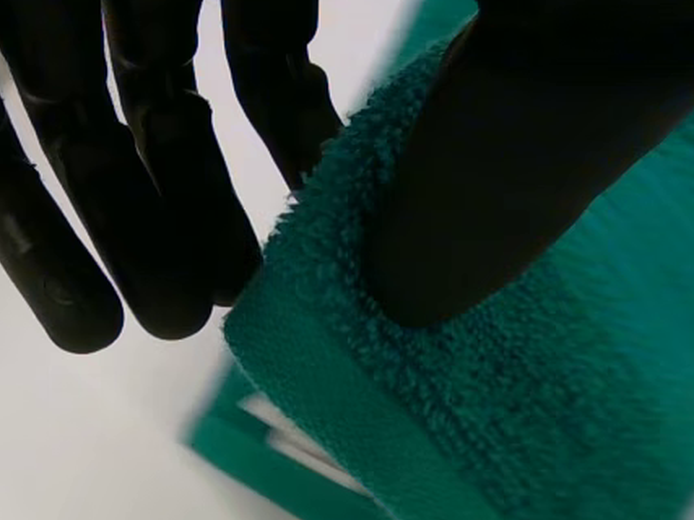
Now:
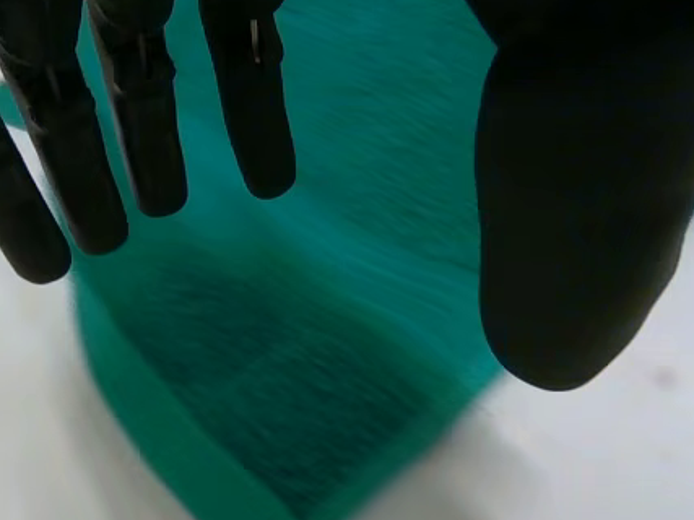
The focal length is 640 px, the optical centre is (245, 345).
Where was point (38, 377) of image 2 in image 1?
out of view
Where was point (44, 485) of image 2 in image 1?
out of view
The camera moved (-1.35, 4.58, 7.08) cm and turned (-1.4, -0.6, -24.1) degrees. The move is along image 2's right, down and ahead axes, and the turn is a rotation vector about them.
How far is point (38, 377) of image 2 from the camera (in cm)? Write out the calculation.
Match in image 1: out of view, so can't triangulate
Depth by eye ≈ 23.5 cm
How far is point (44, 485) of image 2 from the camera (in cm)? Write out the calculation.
Match in image 1: out of view, so can't triangulate
Depth by eye ≈ 20.4 cm
